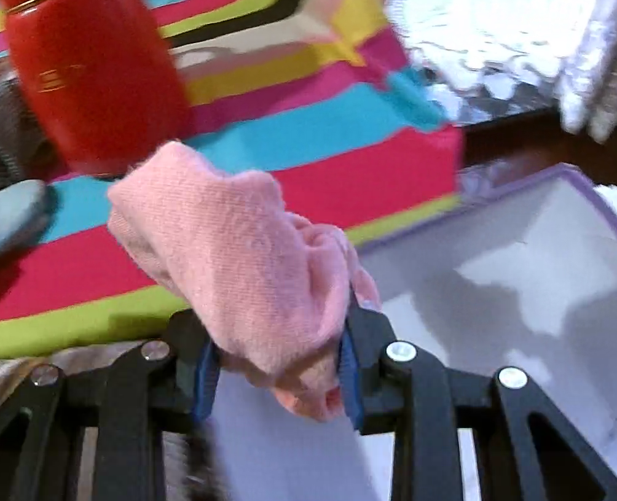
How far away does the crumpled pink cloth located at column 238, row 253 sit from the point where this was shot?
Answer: ~86 millimeters
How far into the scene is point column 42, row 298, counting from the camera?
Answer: ~245 millimeters
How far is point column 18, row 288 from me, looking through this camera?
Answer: ~249 millimeters
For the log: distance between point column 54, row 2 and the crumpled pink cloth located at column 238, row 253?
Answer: ~224 millimeters
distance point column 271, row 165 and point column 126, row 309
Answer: ~154 millimeters
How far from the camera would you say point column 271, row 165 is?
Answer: ~286 millimeters
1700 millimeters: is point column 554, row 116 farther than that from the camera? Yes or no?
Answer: No
